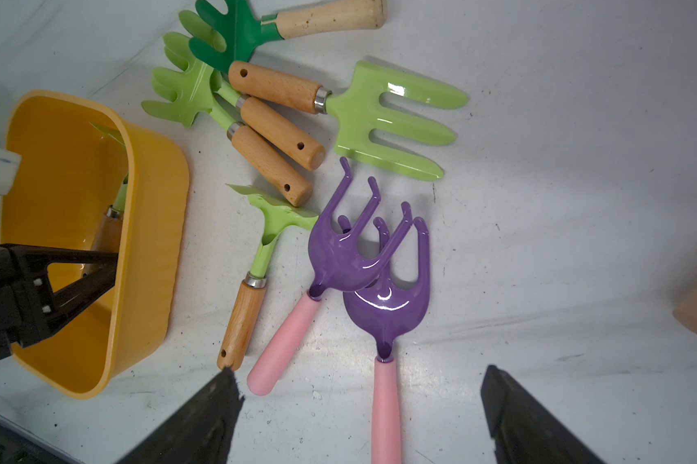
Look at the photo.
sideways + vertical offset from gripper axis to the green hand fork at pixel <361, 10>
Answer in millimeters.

left: 3 mm / up: 132 mm

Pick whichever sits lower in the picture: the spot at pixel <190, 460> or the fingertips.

the spot at pixel <190, 460>

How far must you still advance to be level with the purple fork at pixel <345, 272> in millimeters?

about 120 mm

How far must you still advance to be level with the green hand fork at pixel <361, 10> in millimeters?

about 182 mm

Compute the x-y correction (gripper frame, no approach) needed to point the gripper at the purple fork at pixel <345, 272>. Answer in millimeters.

left: 16 mm / down: 39 mm

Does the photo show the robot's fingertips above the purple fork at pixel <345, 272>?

no

